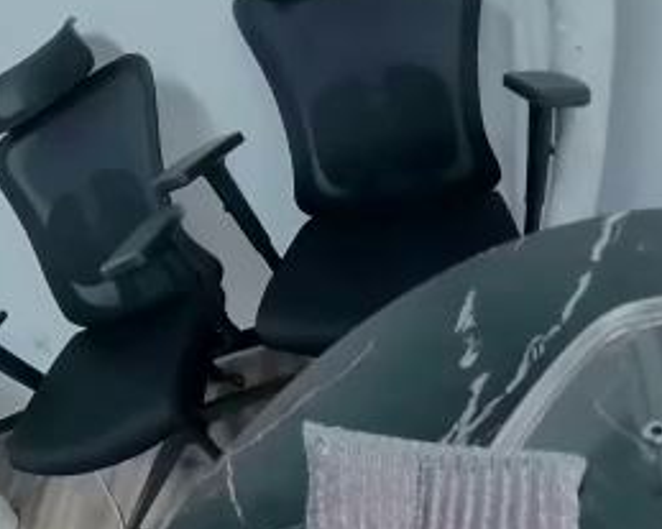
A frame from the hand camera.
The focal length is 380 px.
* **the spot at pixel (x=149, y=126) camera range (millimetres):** 908
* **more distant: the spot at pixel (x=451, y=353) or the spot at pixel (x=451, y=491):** spot at pixel (x=451, y=353)
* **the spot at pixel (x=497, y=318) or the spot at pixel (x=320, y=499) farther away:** spot at pixel (x=497, y=318)
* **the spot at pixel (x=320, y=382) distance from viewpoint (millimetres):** 197
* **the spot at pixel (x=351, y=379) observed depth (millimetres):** 192
